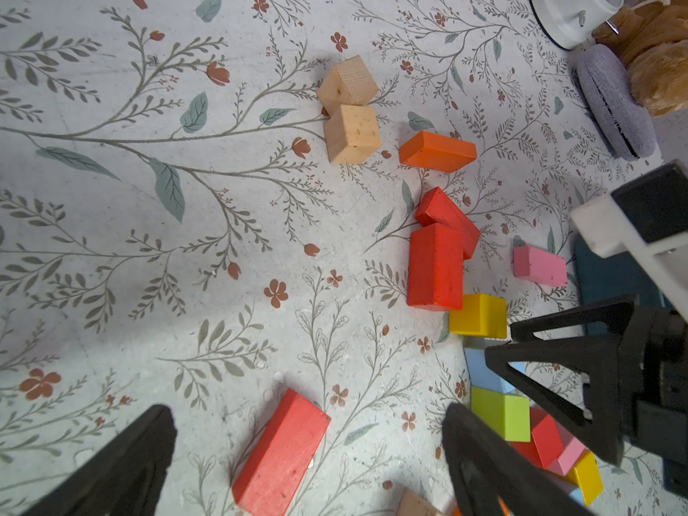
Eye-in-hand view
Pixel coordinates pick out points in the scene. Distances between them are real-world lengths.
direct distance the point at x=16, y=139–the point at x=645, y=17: 77.6 centimeters
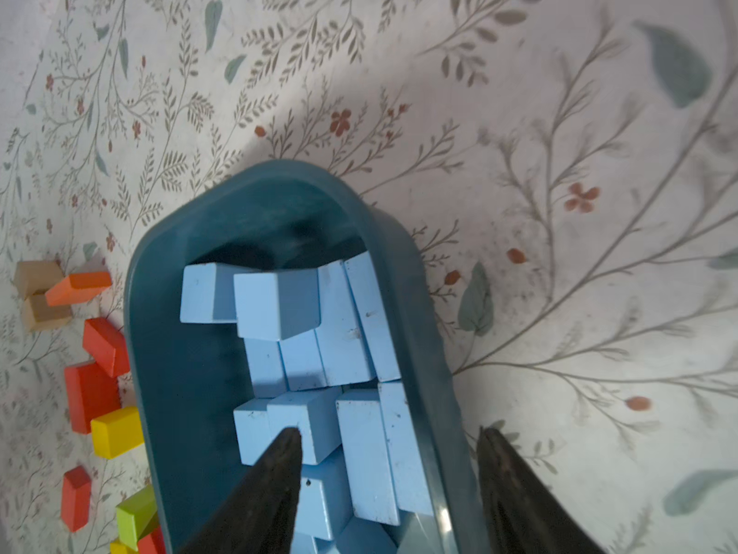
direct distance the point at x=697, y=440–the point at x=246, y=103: 28.2 centimeters
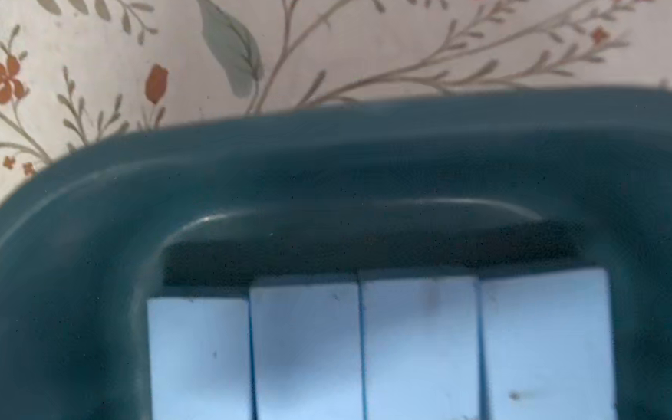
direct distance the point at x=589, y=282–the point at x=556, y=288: 0.7 centimeters
